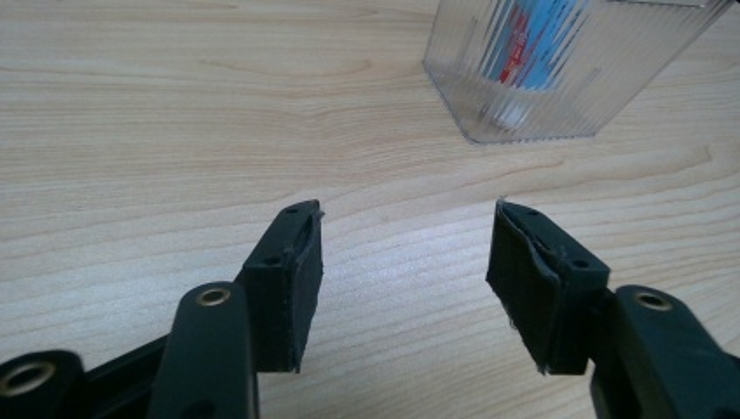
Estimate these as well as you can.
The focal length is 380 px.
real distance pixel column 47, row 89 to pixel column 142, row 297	12 cm
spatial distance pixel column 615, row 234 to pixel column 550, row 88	8 cm
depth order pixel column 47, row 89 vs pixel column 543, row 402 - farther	Pixel column 47, row 89
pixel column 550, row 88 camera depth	19 cm
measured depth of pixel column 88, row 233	14 cm
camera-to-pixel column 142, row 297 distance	13 cm
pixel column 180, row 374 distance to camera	5 cm
